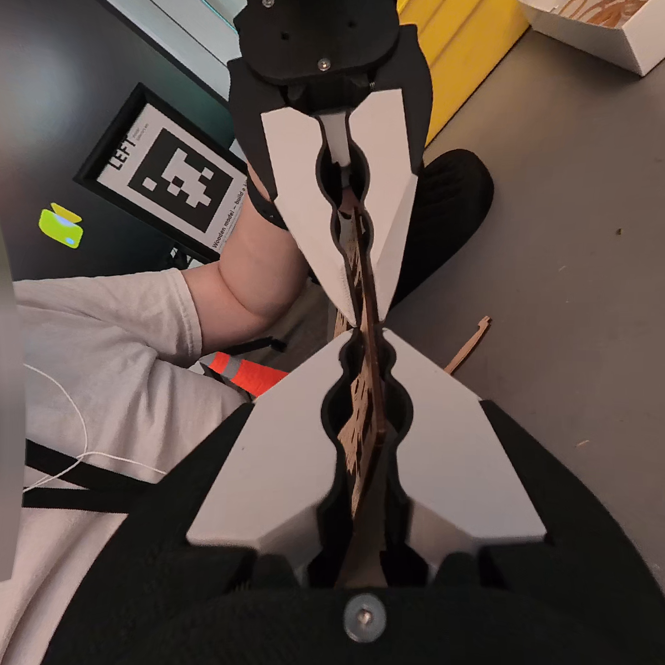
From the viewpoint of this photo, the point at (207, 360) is 74.8 inches away.
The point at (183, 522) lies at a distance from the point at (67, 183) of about 70.1 inches.
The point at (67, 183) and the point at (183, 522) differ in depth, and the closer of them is the point at (183, 522).
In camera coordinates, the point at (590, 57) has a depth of 10.3 inches.
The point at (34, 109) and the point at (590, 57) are 63.7 inches apart.
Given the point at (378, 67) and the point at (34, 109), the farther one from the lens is the point at (34, 109).
